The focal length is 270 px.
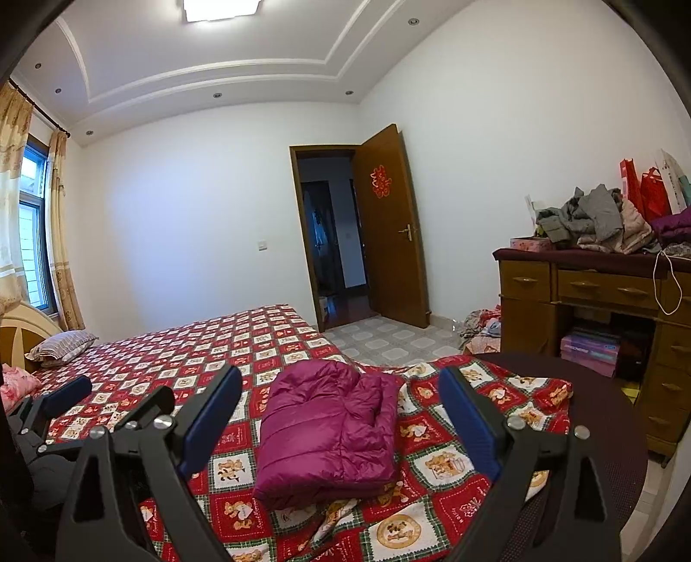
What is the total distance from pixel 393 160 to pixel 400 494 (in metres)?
2.59

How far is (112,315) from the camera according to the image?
6.183 ft

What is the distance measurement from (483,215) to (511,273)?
79.9 centimetres

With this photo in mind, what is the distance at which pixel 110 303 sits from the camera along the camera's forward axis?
1.87 meters

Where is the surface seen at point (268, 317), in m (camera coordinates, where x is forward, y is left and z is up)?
(1.427, 0.386, -0.106)

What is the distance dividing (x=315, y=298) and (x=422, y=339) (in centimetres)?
118.1

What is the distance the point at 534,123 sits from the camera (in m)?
0.95

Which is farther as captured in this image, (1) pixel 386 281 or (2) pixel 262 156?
(1) pixel 386 281

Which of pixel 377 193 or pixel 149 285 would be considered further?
pixel 377 193

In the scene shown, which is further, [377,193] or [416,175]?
[377,193]

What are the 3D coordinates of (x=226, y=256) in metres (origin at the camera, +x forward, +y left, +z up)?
(2.378, 1.075, 0.395)

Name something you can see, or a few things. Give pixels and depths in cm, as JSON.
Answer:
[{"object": "open brown wooden door", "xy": [391, 242], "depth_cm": 264.8}, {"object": "red bear-print checked bedspread", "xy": [277, 342], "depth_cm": 98.8}]

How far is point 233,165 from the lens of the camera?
230.5 centimetres

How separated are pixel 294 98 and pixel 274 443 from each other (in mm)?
3258

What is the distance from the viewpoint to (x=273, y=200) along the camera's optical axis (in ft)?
8.26

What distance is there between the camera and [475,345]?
4.936 ft

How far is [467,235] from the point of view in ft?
5.85

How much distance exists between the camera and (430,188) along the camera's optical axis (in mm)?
2039
